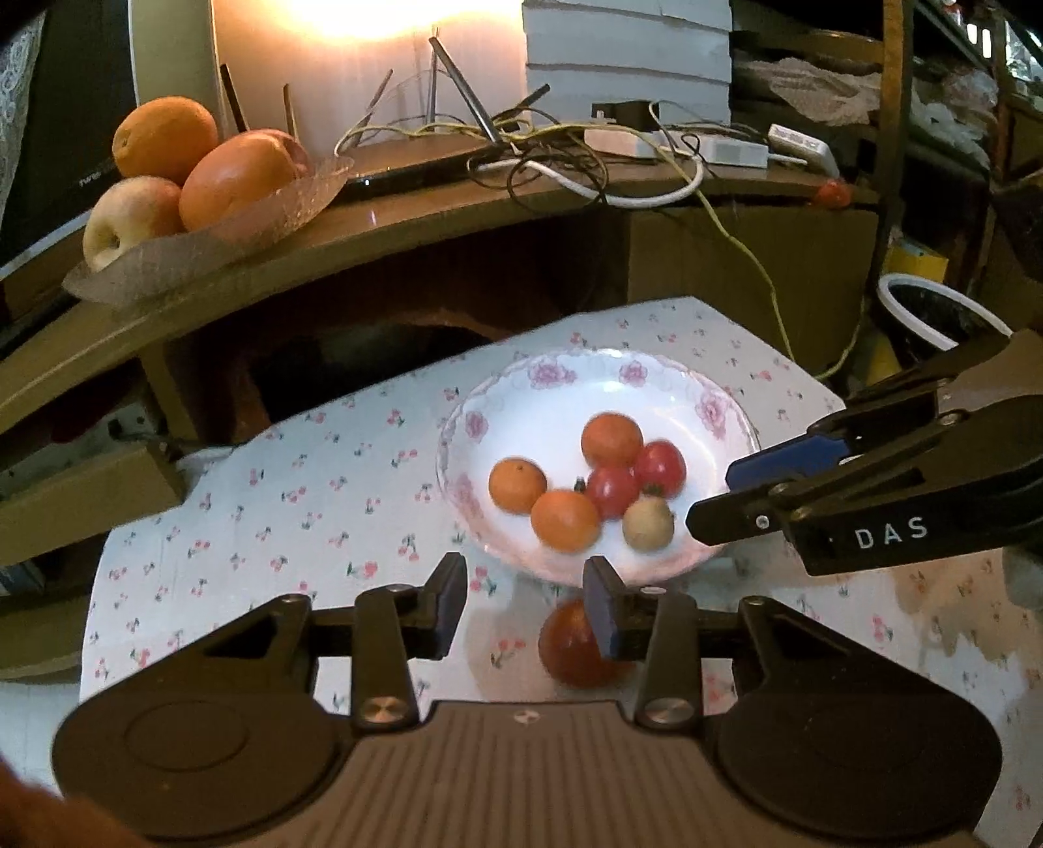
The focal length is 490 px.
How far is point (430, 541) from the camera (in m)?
0.266
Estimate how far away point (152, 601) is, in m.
0.231
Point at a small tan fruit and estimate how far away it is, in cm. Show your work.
Position in the image: (646, 522)
Edge pixels: (648, 496), (648, 552)
Apparent size = 552 − 496 = 56 px
Real size ≈ 2.8 cm
Depth = focal length × real size / apparent size = 490 × 2.8 / 56 = 24.5 cm
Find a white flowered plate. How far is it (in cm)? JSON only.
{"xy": [574, 391], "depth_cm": 32.9}
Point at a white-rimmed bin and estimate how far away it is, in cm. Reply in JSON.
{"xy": [932, 313], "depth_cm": 53.8}
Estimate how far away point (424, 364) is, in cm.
43.9
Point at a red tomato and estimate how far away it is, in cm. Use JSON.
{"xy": [577, 645], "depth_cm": 18.2}
